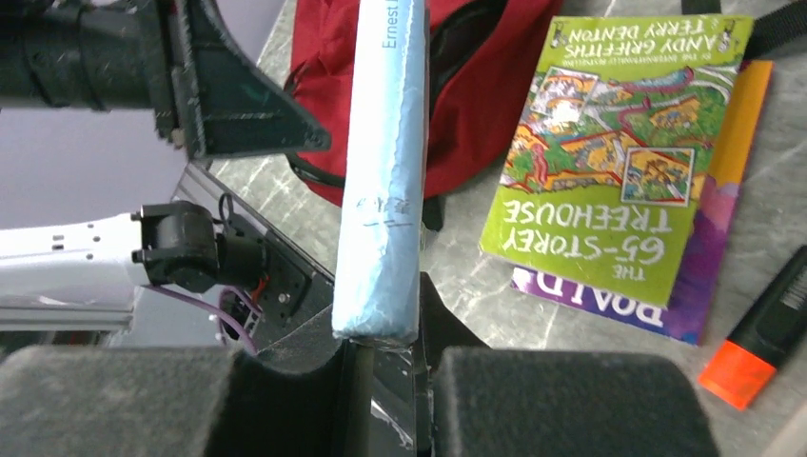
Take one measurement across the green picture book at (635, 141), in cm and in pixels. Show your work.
True span ~ 13.0 cm
Opposite edges: (524, 108), (709, 163)
Apparent span = sqrt((709 - 524)**2 + (163 - 108)**2) = 193 px
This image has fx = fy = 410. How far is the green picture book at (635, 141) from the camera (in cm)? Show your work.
Distance = focal length * true span / apparent span = 410 * 13.0 / 193 = 27.6 cm
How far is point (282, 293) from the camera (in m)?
0.497
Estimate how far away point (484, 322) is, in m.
0.357
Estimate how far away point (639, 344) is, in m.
0.289
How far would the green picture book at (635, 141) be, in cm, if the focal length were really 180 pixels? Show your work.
Distance = focal length * true span / apparent span = 180 * 13.0 / 193 = 12.1 cm
